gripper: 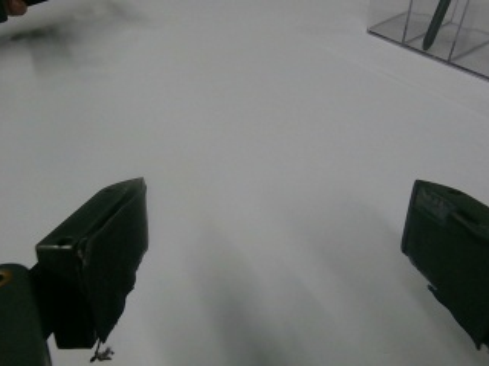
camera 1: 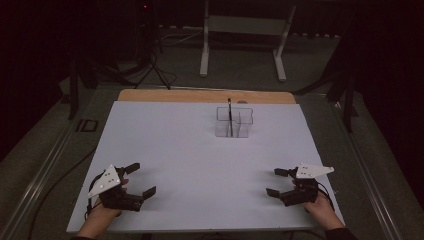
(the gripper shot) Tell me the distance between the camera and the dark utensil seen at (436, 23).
Roughly 233 mm

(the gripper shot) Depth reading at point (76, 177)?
Roughly 216 mm

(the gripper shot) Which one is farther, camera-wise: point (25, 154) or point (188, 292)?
Point (25, 154)

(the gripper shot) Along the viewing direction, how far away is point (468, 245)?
Roughly 71 mm

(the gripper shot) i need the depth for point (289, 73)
Roughly 266 mm

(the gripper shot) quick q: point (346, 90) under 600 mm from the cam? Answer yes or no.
Yes

